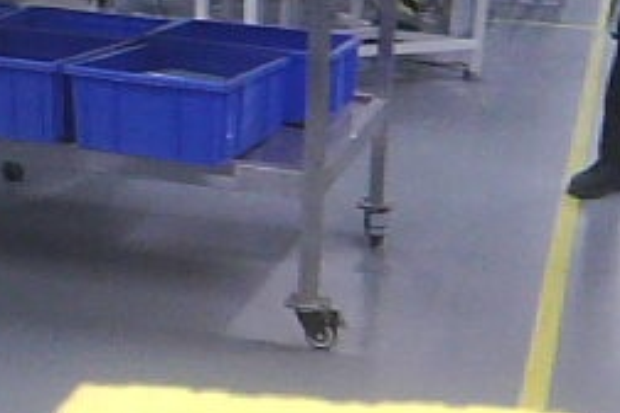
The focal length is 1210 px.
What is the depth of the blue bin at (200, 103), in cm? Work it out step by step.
Real size ≈ 45.5 cm
Endpoints: (72, 87), (282, 114)
Apparent size = √((282 − 72)² + (114 − 87)²) = 212 px
Distance = focal length × real size / apparent size = 1210 × 45.5 / 212 = 259.7 cm
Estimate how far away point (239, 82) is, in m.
2.40
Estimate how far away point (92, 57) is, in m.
2.55
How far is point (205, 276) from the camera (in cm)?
288.1
